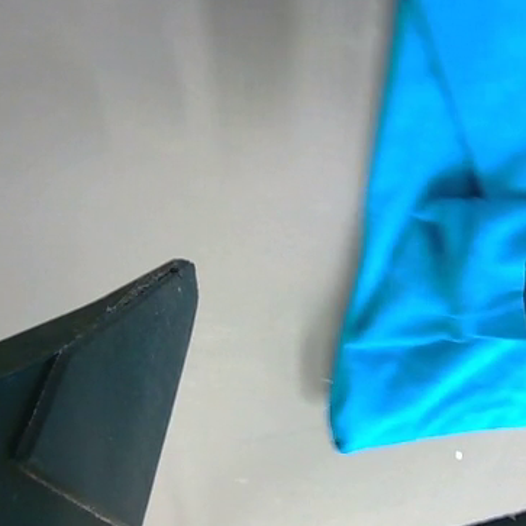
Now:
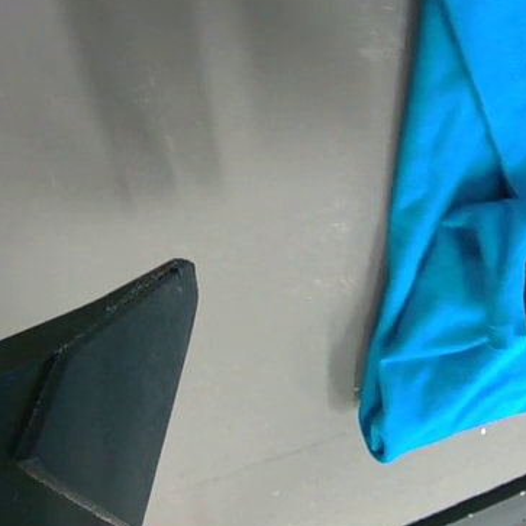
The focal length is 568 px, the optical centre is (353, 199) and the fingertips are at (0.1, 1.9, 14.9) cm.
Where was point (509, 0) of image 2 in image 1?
[481, 7]
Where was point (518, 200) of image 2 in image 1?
[487, 200]
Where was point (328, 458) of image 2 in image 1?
[294, 451]
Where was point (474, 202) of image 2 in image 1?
[444, 197]
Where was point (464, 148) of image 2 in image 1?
[436, 144]
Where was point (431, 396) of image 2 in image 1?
[393, 388]
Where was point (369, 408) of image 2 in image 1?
[336, 400]
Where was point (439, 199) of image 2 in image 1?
[410, 190]
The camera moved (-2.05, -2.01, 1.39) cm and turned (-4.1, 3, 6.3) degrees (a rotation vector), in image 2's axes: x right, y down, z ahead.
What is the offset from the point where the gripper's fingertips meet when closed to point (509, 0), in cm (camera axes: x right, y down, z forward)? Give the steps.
Match in image 1: (481, 7)
Lens distortion: small
Corrected for the turn = (481, 7) rotated by (4.1, -3, -6.3) degrees = (429, -49)
Disparity in x = 429 - 509 = -80 px
Pixels from centre = 429 - 353 = 76 px
Depth = (focal length * move right - pixels from centre * move ahead) / disparity = (568 * (-2.05) - 76 * 1.39) / (-80) = (-1164.4 - 105.64) / (-80) = -1270.04 / (-80) = 15.9 cm
Right of the camera = (x - centre x) * depth / focal length = (509 - 353) * 15.9 / 568 = 4.4 cm
Down from the camera = (y - centre y) * depth / focal length = (0 - 199) * 15.9 / 568 = -5.6 cm
Offset = (right, down, depth) - fingertips = (4.4, -5.6, 15.9) - (0.1, 1.9, 14.9) = (4.3, -7.5, 1.0) cm
Would closing now pinch that exact spot? no
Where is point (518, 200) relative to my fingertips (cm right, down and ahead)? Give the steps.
Match in image 1: (487, 200)
Lens distortion: small
Corrected for the turn = (487, 200) rotated by (4.1, -3, -6.3) degrees = (453, 147)
Disparity in x = 453 - 518 = -65 px
Pixels from centre = 453 - 353 = 100 px
Depth = (focal length * move right - pixels from centre * move ahead) / disparity = (568 * (-2.05) - 100 * 1.39) / (-65) = (-1164.4 - 139) / (-65) = -1303.4 / (-65) = 20.1 cm
Right of the camera = (x - centre x) * depth / focal length = (518 - 353) * 20.1 / 568 = 5.8 cm
Down from the camera = (y - centre y) * depth / focal length = (200 - 199) * 20.1 / 568 = 0.0 cm
Offset = (right, down, depth) - fingertips = (5.8, 0.0, 20.1) - (0.1, 1.9, 14.9) = (5.7, -1.9, 5.2) cm
Would closing now pinch that exact spot? no
